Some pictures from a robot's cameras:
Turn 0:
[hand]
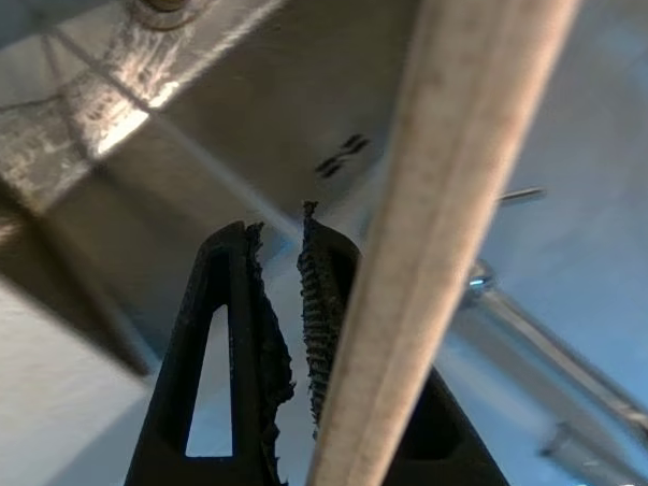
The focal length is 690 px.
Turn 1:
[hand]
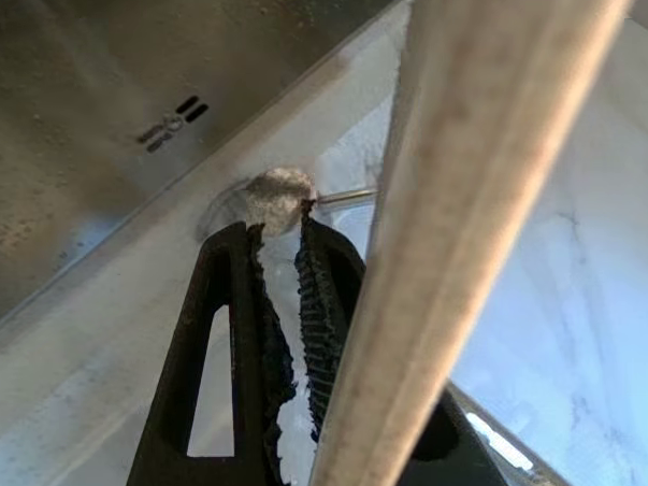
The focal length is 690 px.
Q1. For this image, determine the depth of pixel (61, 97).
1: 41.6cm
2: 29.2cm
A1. 1

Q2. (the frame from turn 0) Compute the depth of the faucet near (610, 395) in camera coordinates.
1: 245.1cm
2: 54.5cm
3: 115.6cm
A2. 2

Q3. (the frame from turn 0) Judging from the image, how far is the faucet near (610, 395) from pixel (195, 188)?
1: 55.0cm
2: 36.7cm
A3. 2

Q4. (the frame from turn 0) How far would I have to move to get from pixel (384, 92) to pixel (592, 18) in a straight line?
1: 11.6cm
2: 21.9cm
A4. 2

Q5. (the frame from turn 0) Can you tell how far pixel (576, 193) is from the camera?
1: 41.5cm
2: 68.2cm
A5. 2

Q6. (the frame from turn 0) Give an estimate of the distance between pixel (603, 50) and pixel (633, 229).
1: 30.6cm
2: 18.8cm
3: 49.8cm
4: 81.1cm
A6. 2

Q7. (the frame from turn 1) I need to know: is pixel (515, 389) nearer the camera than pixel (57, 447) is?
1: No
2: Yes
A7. 1

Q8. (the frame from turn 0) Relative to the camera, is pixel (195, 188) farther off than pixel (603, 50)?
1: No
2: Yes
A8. 1

